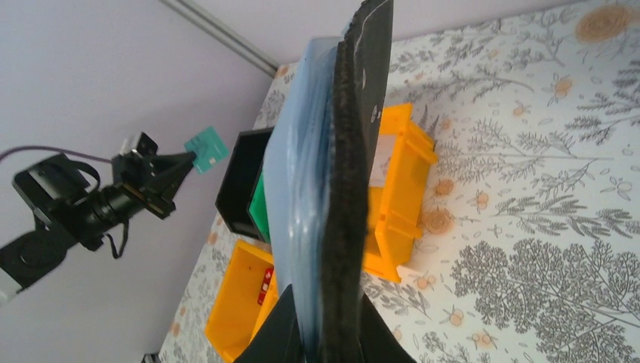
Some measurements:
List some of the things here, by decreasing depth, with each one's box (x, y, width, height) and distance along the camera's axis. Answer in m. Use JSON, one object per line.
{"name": "black plastic bin", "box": [215, 128, 58, 114], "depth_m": 0.597}
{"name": "green object", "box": [248, 173, 22, 71], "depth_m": 0.482}
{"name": "yellow plastic bin", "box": [205, 240, 73, 123], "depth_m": 0.479}
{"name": "yellow plastic bin", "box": [363, 104, 75, 178], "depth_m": 0.316}

